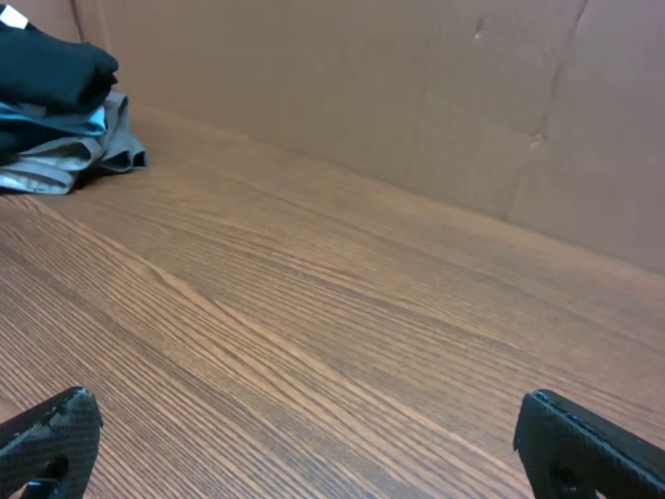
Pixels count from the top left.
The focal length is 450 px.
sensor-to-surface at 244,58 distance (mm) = 727
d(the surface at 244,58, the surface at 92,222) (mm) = 395
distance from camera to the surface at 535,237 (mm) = 590
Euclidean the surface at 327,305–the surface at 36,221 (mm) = 331
